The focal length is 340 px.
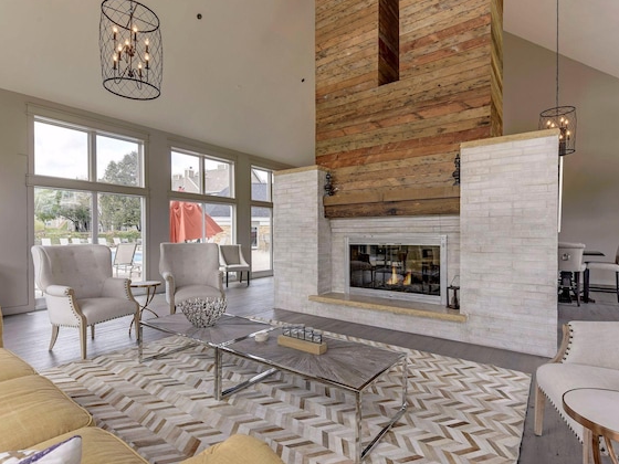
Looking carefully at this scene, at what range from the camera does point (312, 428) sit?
2.00 meters

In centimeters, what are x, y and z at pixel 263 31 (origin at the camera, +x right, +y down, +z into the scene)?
(-73, -322, 554)

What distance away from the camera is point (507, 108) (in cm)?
743

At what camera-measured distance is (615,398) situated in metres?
1.31

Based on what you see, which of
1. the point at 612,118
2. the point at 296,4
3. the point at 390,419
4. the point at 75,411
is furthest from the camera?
the point at 612,118

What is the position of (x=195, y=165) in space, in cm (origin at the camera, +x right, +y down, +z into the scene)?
(-244, -143, 741)

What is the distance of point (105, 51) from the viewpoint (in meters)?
4.72

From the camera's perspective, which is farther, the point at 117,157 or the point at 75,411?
the point at 117,157

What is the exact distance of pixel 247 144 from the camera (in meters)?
7.79

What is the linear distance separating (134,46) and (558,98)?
7.74 metres

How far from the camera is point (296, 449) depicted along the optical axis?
181 centimetres

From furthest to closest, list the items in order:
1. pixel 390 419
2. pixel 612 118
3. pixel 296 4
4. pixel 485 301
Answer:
pixel 612 118
pixel 296 4
pixel 485 301
pixel 390 419

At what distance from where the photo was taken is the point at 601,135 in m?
6.63

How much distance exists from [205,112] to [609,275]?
27.6 feet

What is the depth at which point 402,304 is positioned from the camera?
4028 millimetres

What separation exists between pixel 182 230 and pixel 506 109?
7434 millimetres

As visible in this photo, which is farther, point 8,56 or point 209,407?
point 8,56

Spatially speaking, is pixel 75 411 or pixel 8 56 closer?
pixel 75 411

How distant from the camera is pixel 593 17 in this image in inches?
195

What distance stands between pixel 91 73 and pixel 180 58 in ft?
4.08

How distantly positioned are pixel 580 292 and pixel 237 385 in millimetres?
6595

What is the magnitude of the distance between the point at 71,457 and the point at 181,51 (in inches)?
224

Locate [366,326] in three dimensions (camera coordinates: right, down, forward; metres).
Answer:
(0.69, 1.14, 4.15)
